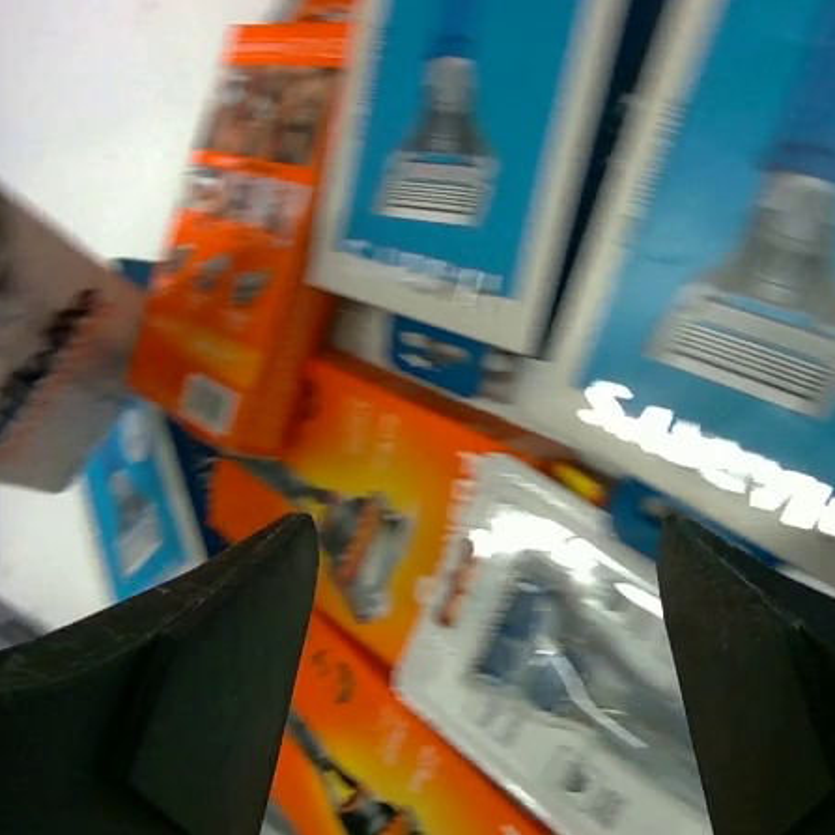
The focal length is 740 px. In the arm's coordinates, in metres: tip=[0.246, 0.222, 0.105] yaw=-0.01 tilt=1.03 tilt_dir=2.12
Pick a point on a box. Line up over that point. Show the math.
Box: at (830, 283)
Where the gripper would land: (641, 488)
Error right in the picture ≈ 0.045 m
Error up in the picture ≈ 0.052 m
Picture right, in the arm's axes = (cos(yaw), sin(yaw)) = (cos(-0.01), sin(-0.01)) = (1.000, -0.010)
Picture up, in the arm's axes = (-sin(yaw), cos(yaw)) = (0.010, 1.000)
Move = error right × picture right + error up × picture up = 0.045 × (1.000, -0.010) + 0.052 × (0.010, 1.000) = (0.046, 0.052) m
Goal = tip + move = (0.246, 0.222) + (0.046, 0.052) = (0.292, 0.274) m
Length of the move = √(0.046² + 0.052²) = 0.069 m
Lined up before the move (within 0.02 m)? 0.069 ≥ 0.02, so no
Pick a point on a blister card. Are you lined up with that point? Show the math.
Blister card: at (538, 664)
Where the gripper would land: (641, 488)
Error right in the picture ≈ -0.034 m
Error up in the picture ≈ -0.056 m
Picture right, in the arm's axes = (cos(yaw), sin(yaw)) = (cos(-0.01), sin(-0.01)) = (1.000, -0.010)
Picture up, in the arm's axes = (-sin(yaw), cos(yaw)) = (0.010, 1.000)
Move = error right × picture right + error up × picture up = -0.034 × (1.000, -0.010) + (-0.056) × (0.010, 1.000) = (-0.035, -0.056) m
Goal = tip + move = (0.246, 0.222) + (-0.035, -0.056) = (0.211, 0.166) m
Length of the move = √((-0.035)² + (-0.056)²) = 0.066 m
Lined up (within 0.02 m)? 0.066 ≥ 0.02, so no
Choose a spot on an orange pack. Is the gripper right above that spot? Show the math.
Orange pack: at (236, 320)
Where the gripper would land: (641, 488)
Error right in the picture ≈ -0.175 m
Error up in the picture ≈ 0.054 m
Picture right, in the arm's axes = (cos(yaw), sin(yaw)) = (cos(-0.01), sin(-0.01)) = (1.000, -0.010)
Picture up, in the arm's axes = (-sin(yaw), cos(yaw)) = (0.010, 1.000)
Move = error right × picture right + error up × picture up = -0.175 × (1.000, -0.010) + 0.054 × (0.010, 1.000) = (-0.174, 0.056) m
Goal = tip + move = (0.246, 0.222) + (-0.174, 0.056) = (0.072, 0.278) m
Length of the move = √((-0.174)² + 0.056²) = 0.183 m
Lined up (within 0.02 m)? 0.183 ≥ 0.02, so no
